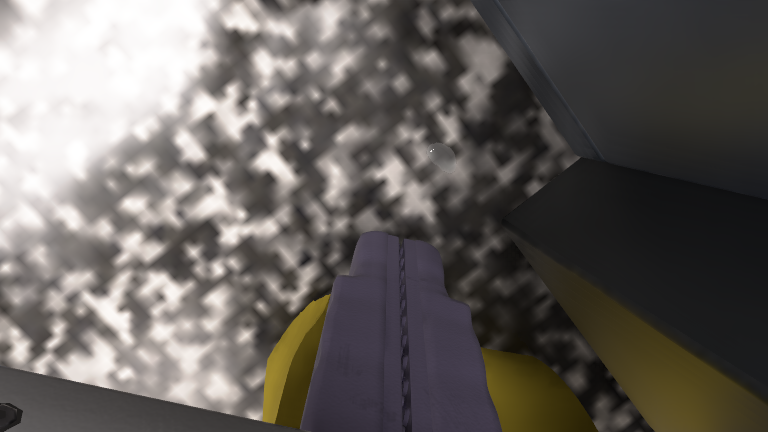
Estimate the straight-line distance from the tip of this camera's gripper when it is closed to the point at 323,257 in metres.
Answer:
0.021

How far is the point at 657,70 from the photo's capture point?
0.113 meters

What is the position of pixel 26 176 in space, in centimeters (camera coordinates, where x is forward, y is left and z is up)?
(17.3, 9.7, 1.1)

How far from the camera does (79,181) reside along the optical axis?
0.175m

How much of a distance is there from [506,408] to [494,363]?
0.023 m

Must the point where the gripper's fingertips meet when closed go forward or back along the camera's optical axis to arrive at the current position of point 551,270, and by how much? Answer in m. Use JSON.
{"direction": "back", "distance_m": 0.022}

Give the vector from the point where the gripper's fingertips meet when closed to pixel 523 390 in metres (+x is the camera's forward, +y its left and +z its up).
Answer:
(-0.019, -0.034, -0.029)

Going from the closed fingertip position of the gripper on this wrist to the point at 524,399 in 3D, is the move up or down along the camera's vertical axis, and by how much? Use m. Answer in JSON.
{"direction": "down", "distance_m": 0.030}

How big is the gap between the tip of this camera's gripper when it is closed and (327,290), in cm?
2.0

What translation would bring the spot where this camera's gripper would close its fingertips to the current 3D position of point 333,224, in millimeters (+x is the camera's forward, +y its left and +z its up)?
(0, 17, 14)

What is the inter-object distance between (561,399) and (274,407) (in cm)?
7.4

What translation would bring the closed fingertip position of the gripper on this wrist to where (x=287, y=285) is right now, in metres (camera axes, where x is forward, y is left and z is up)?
(0.002, 0.031, -0.004)

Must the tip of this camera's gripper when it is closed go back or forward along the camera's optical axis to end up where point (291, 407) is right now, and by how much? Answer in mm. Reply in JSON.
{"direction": "back", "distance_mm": 49}

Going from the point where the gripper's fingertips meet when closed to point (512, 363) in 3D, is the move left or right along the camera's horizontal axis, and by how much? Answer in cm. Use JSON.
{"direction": "right", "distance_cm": 3.5}

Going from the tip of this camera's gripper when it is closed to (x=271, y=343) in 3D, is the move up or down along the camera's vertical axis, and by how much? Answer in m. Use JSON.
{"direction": "down", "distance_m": 0.021}

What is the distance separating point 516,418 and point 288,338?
6.8cm

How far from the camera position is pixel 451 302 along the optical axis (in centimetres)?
14.4

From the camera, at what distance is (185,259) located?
18.2cm

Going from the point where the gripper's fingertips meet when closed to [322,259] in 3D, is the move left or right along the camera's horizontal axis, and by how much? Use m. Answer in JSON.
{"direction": "left", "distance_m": 0.020}

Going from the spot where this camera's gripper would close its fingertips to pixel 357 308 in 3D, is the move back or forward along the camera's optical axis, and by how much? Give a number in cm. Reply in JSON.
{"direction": "back", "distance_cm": 5.5}
